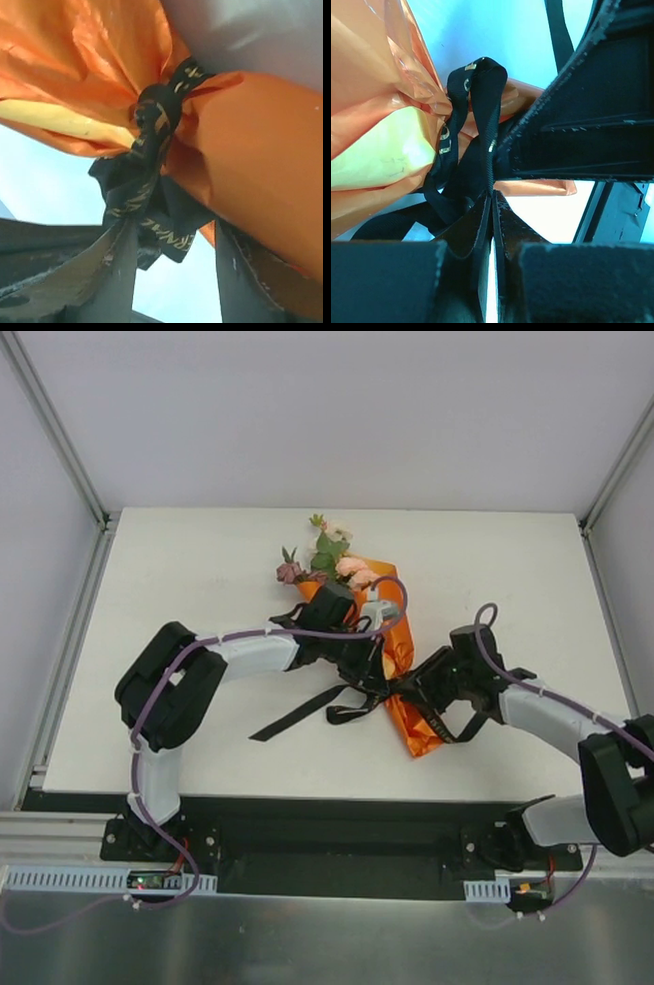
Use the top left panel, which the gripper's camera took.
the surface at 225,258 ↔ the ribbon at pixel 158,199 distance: 38 mm.
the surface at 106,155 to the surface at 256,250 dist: 87 mm.
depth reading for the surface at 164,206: 150 mm.
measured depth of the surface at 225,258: 124 mm.
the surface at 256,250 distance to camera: 102 mm.
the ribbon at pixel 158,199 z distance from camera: 150 mm.
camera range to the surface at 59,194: 430 mm.
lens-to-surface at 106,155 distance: 170 mm.
